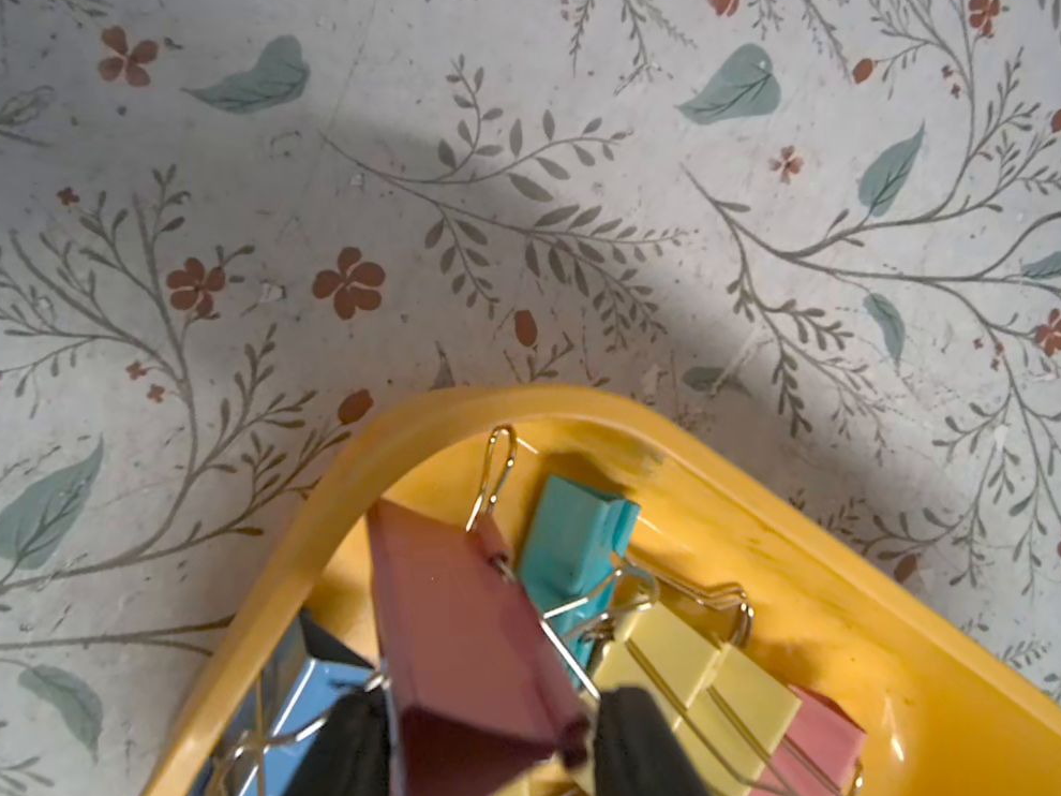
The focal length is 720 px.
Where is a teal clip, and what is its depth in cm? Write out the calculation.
Position in the image: (580, 530)
Opposite edges: (524, 544), (611, 572)
Apparent size = sqrt((611 - 524)^2 + (572 - 544)^2) = 91 px
True size ≈ 2.3 cm
Distance from the camera = focal length * true size / apparent size = 720 * 2.3 / 91 = 18.2 cm
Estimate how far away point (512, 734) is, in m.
0.087
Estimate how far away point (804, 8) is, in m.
0.211
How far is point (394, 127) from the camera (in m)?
0.180
